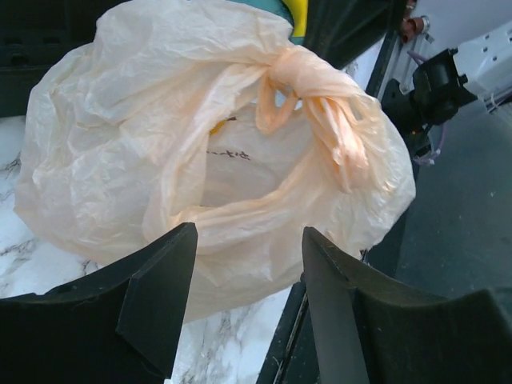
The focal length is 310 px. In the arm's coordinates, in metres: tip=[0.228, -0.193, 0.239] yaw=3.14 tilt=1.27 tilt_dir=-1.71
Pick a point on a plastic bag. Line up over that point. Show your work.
Plastic bag: at (125, 160)
Spot straight below the gripper: (225, 247)
Offset right in the picture ≈ -0.059 m
Offset up in the picture ≈ 0.059 m
Picture right, in the arm's axes = (cos(yaw), sin(yaw)) = (cos(3.14), sin(3.14)) = (-1.000, 0.002)
Picture up, in the arm's axes = (-sin(yaw), cos(yaw)) = (-0.002, -1.000)
Move = offset right * picture right + offset up * picture up = -0.059 * (-1.000, 0.002) + 0.059 * (-0.002, -1.000) = (0.059, -0.059) m
New position = tip + move = (0.228, -0.193) + (0.059, -0.059) = (0.287, -0.252) m
Distance to move = sqrt(0.059^2 + (-0.059)^2) = 0.083 m
Already lined up (within 0.02 m)? 0.083 >= 0.02, so no
